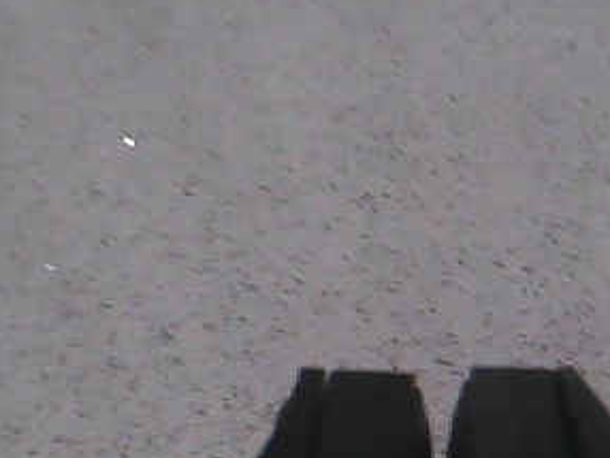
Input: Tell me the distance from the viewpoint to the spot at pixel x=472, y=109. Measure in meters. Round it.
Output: Close to 0.47 meters.
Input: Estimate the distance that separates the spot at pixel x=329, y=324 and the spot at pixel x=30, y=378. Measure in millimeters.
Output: Straight line: 109 millimeters.
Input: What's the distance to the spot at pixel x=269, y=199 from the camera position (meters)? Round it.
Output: Maybe 0.45 meters.
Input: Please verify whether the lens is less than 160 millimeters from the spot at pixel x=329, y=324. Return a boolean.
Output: False
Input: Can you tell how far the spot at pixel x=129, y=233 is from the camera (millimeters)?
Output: 453 millimeters, roughly.
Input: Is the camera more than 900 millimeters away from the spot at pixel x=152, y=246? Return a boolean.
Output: False
